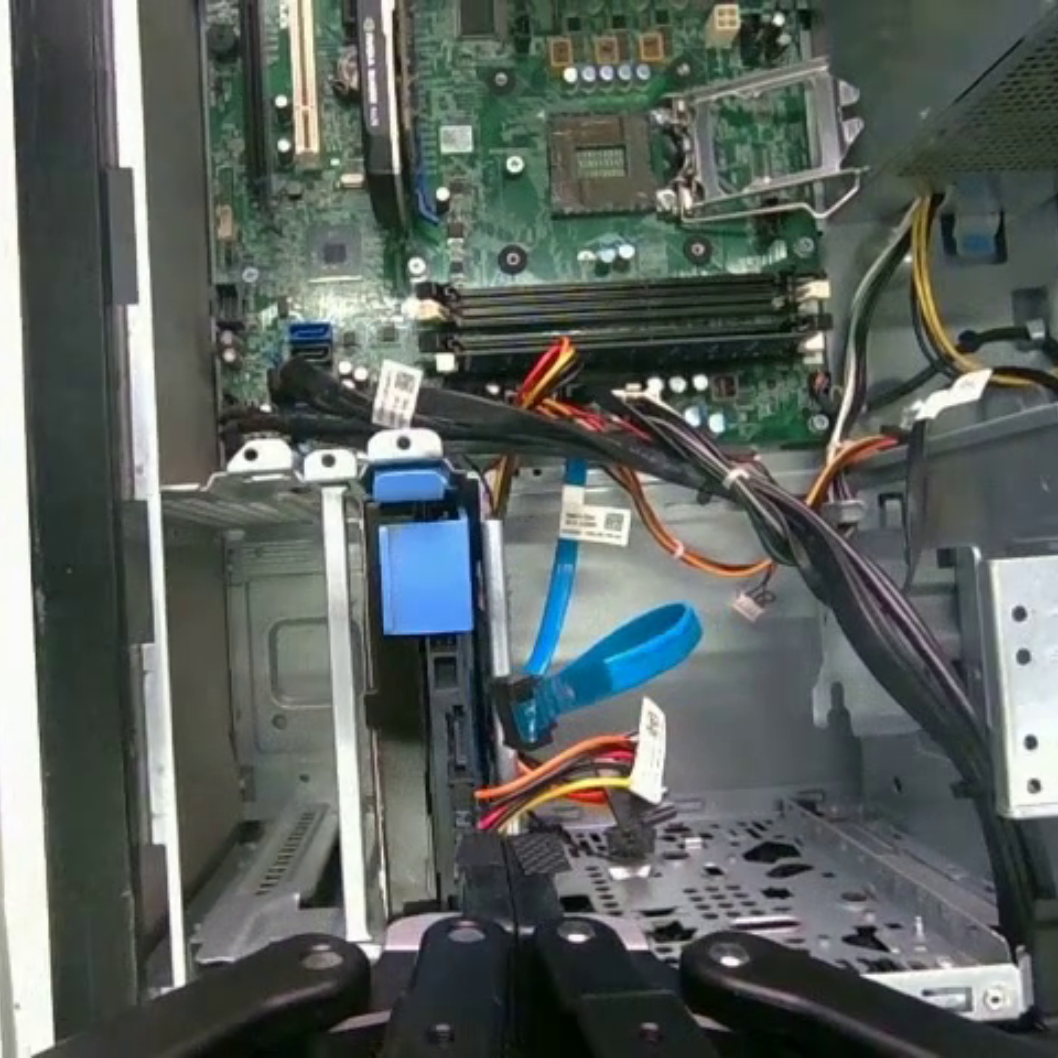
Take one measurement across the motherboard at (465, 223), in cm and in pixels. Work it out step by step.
Physical size ≈ 24.4 cm
Endpoints: (212, 223), (818, 223)
Size in pixels = 818 − 212 = 606 px
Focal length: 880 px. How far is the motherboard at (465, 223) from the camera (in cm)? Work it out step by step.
Depth = focal length × physical size ÷ size in pixels = 880 × 24.4 ÷ 606 = 35.4 cm
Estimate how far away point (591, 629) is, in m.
0.363
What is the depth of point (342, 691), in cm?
20.9
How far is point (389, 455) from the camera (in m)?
0.206
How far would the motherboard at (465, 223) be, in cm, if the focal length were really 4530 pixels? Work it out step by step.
Depth = focal length × physical size ÷ size in pixels = 4530 × 24.4 ÷ 606 = 182.4 cm
